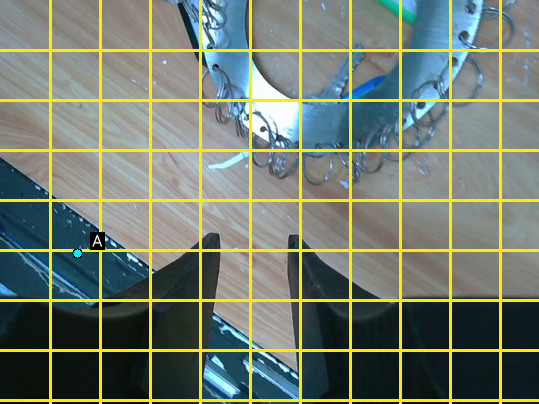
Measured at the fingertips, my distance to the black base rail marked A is 196 millimetres.
